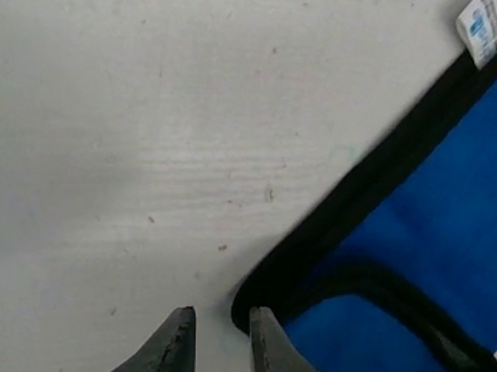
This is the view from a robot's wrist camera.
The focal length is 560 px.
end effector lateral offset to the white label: 107 millimetres right
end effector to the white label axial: 143 millimetres
